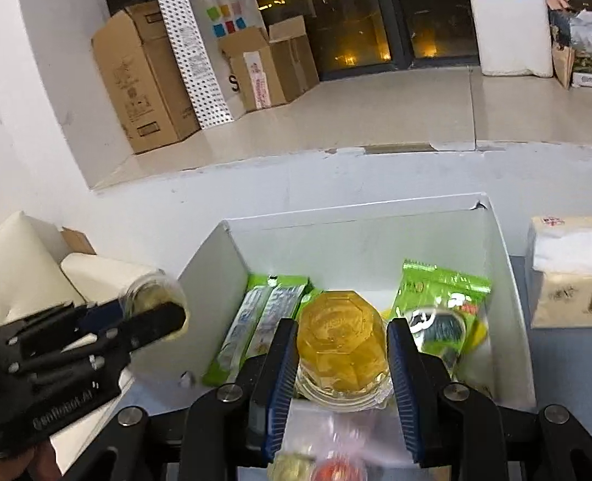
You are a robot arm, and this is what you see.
Estimate how far from the lens the shopping bag located at (209, 43) is. Answer in centimeters.
Answer:
It's about 69.1 centimetres away.
distance from camera to the point at (574, 247) in centimeters?
Answer:
About 20.7 centimetres.
How far away from the viewer does the point at (368, 443) sit in centimeters?
Answer:
20.1 centimetres.
